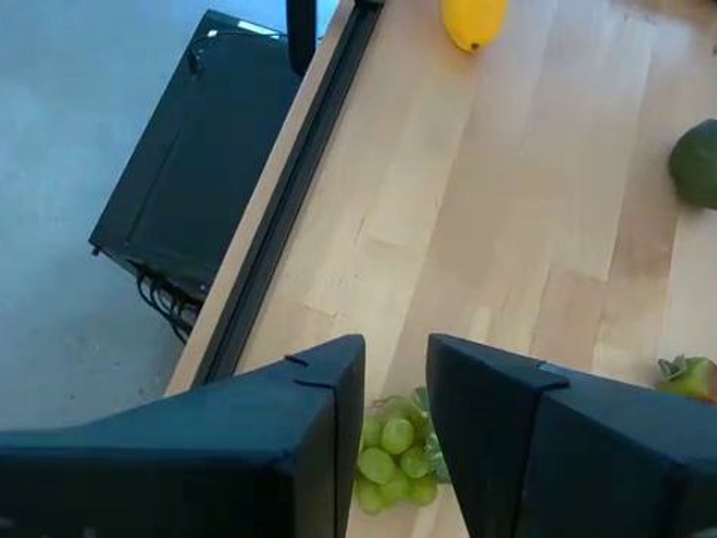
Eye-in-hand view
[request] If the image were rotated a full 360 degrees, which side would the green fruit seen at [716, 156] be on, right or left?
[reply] Right
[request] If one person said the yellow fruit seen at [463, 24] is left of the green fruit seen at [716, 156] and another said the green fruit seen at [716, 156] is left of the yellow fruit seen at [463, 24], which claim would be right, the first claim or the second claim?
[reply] The first claim
